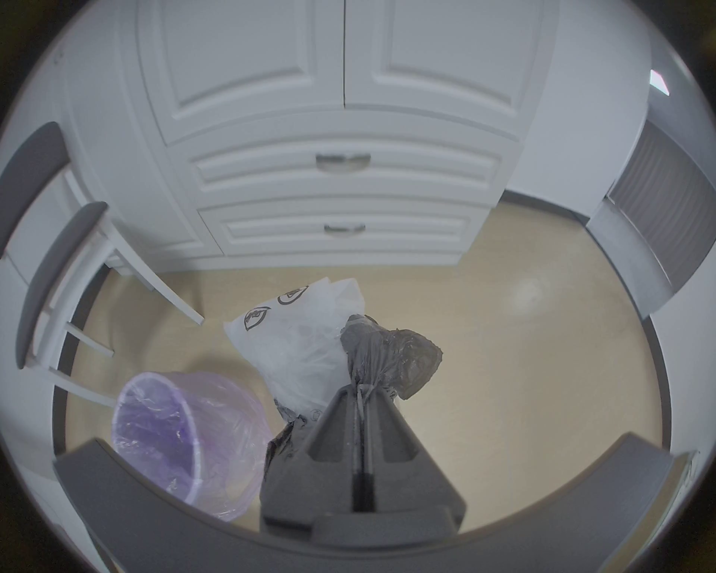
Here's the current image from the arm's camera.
Operator: So how far away from us is the surface at column 443, row 195 in this picture? Roughly is fine. Spell it out.
Robot: Sixteen inches.
Operator: What's farther from the viewpoint: the surface at column 272, row 126 or the surface at column 429, row 198?
Robot: The surface at column 429, row 198.
Operator: Farther one, the surface at column 521, row 202 or the surface at column 488, row 356?
Robot: The surface at column 521, row 202.
Operator: Let me know the depth of the surface at column 191, row 303. Roughly is fine. Spell it out.
Robot: Twenty-one inches.
Operator: Checking: how far is the surface at column 355, row 230 from my camera right now? Roughly is fine. Spell it out.
Robot: Twenty inches.
